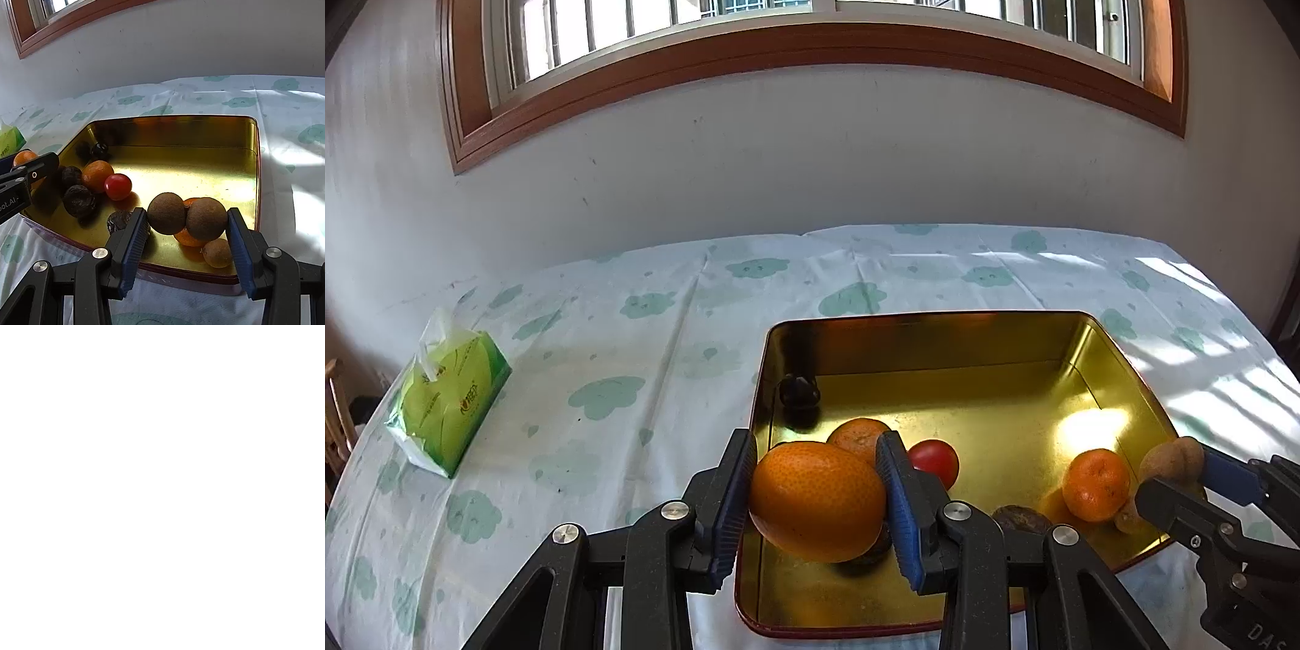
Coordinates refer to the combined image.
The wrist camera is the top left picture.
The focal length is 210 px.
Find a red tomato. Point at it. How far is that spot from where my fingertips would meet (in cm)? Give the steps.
Where the fingertips would meet: pixel (187, 217), depth ≈ 12.9 cm
Red tomato: pixel (117, 186), depth ≈ 21.3 cm
Ahead = object depth - fingertip depth = 21.3 - 12.9 = 8.4 cm
Right of the fingertips ≈ -7.3 cm
Down from the fingertips ≈ -0.8 cm
Distance = √(ahead² + right² + down²) = √(8.4² + (-7.3)² + (-0.8)²) = 11.2 cm
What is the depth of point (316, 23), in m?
0.391
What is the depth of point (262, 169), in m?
0.226
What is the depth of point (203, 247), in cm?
16.9
